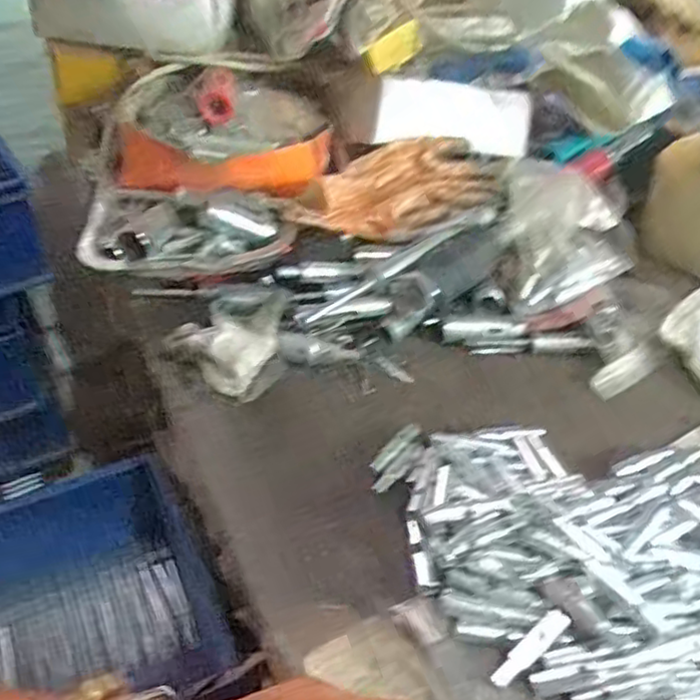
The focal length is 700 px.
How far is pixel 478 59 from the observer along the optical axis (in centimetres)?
66.4

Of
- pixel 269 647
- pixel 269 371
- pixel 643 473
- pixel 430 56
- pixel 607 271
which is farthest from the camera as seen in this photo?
pixel 430 56

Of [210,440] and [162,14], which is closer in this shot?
[210,440]

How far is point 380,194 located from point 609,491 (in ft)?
1.060

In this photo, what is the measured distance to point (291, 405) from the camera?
0.532m

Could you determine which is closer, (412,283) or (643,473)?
(643,473)

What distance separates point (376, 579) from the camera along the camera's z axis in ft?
1.359

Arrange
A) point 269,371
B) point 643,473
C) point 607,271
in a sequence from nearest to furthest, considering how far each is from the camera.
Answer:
point 643,473
point 269,371
point 607,271

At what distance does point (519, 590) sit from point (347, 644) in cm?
10.2

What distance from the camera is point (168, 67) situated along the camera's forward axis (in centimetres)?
64.6

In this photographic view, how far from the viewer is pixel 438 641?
1.269ft

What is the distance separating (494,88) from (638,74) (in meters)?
0.134

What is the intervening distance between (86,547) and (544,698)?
50.3cm

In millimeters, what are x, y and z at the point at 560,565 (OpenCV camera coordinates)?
(120, 123, 397)

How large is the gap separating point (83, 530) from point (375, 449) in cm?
37.0

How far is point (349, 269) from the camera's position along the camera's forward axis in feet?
1.949

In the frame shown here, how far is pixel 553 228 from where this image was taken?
2.020ft

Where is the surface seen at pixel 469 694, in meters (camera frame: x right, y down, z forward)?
(0.063, 0.181, 0.365)

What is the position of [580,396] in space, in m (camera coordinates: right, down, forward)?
(0.185, 0.038, 0.561)

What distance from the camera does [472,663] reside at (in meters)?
0.379

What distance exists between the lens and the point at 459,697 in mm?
362

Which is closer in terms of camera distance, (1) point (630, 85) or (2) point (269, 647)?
(2) point (269, 647)

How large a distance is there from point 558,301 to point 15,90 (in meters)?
0.811
